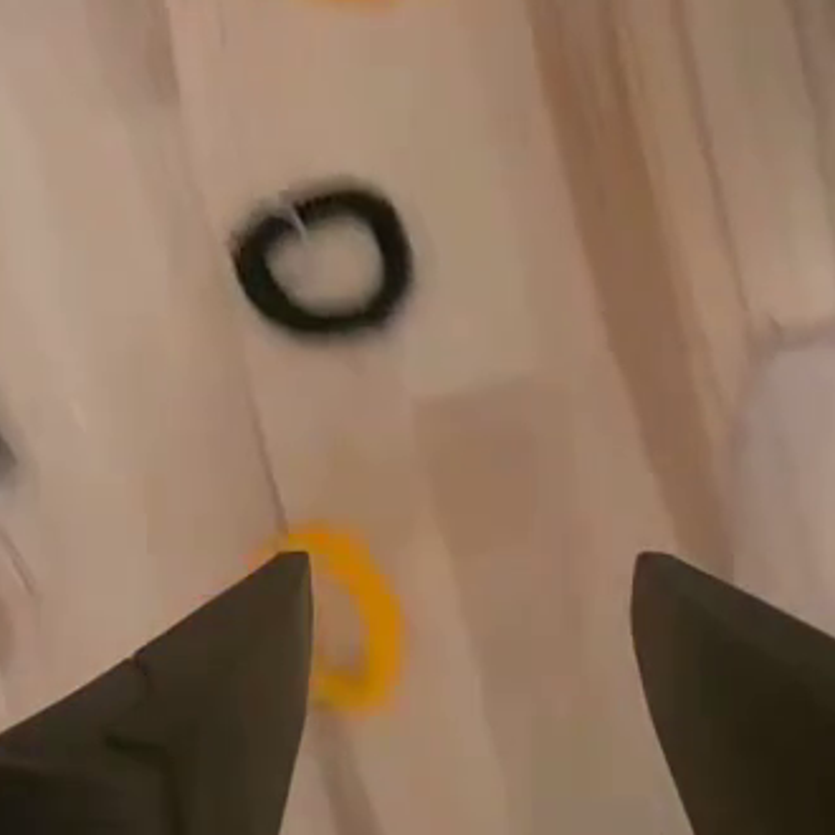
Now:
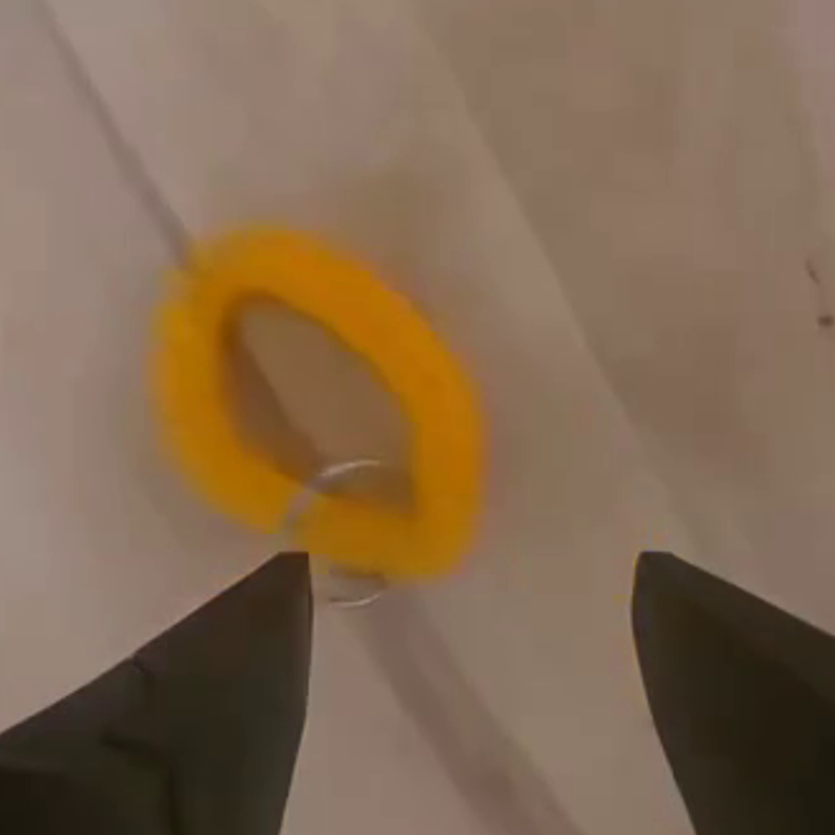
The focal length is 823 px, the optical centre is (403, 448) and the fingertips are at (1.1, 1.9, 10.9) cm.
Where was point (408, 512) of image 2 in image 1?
[356, 676]
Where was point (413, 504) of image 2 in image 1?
[360, 672]
